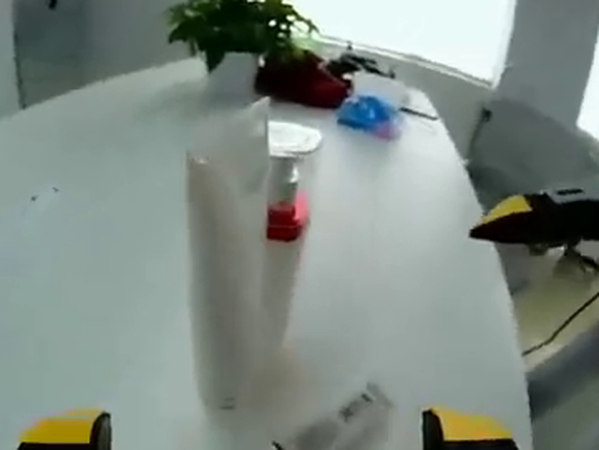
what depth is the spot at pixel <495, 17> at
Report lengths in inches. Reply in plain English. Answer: Approximately 64.8in.
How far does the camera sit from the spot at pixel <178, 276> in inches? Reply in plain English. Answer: Looks like 12.0in.
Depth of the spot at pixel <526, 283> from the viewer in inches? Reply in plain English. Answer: The depth is 42.0in.
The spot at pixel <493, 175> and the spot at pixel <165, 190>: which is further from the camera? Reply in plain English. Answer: The spot at pixel <493, 175> is deeper.
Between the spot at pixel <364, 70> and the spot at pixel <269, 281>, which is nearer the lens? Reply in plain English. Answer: The spot at pixel <269, 281> is nearer.
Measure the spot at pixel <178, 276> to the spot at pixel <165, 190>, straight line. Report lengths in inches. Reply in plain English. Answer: They're about 6.7in apart.
